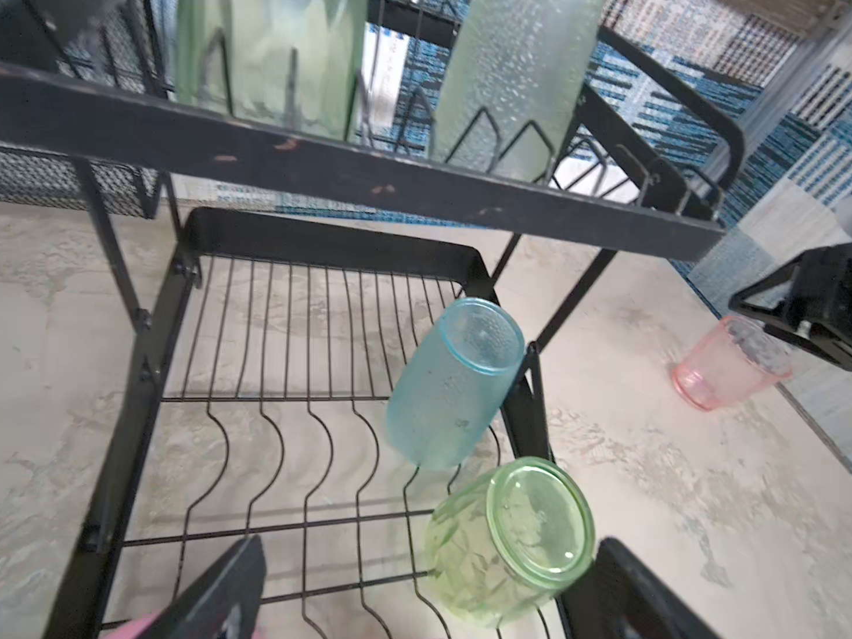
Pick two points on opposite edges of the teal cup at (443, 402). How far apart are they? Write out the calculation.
Physical size ≈ 13.1 cm
Edges: (408, 459), (502, 309)
Size in the image = √((502 - 408)² + (459 - 309)²) = 177 px
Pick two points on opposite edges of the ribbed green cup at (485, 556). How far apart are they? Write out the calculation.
Physical size ≈ 11.6 cm
Edges: (432, 591), (582, 495)
Size in the image = √((582 - 432)² + (591 - 495)²) = 178 px
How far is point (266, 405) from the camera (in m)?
0.30
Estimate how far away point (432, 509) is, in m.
0.29
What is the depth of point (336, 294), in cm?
40.9
